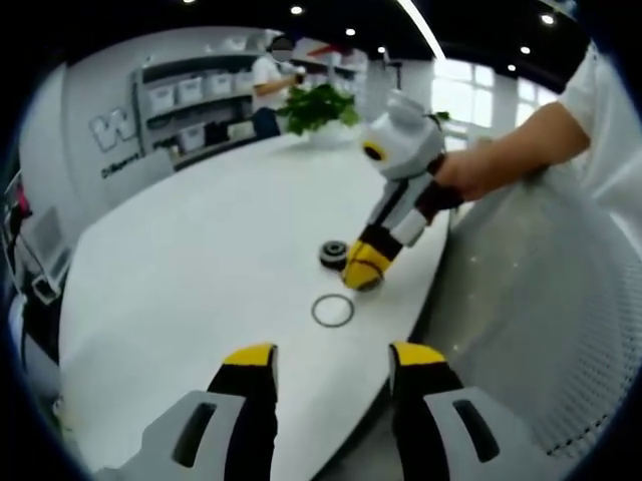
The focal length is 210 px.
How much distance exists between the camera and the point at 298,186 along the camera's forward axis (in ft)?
1.677

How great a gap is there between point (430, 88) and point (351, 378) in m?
5.200

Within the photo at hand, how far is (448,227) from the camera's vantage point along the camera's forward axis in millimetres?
348

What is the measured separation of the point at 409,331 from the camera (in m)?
0.198

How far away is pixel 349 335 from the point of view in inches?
7.92

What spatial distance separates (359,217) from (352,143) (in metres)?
0.733

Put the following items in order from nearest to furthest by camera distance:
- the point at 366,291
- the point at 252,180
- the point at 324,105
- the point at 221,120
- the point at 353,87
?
the point at 366,291, the point at 252,180, the point at 324,105, the point at 221,120, the point at 353,87

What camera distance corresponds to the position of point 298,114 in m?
0.767

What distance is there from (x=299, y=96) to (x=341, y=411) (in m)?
1.000

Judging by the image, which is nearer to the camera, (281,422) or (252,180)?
(281,422)

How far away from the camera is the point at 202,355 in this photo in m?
0.178

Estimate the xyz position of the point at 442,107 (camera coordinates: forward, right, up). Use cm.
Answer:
(335.2, 246.5, 297.7)

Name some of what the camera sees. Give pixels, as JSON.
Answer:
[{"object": "ring", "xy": [331, 310]}]

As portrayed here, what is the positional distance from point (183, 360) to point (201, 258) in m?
0.180

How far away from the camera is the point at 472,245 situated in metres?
0.274

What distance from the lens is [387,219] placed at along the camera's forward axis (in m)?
0.198

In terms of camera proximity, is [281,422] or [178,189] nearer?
[281,422]

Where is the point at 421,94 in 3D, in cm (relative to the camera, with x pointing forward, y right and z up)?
(346.1, 206.6, 333.8)
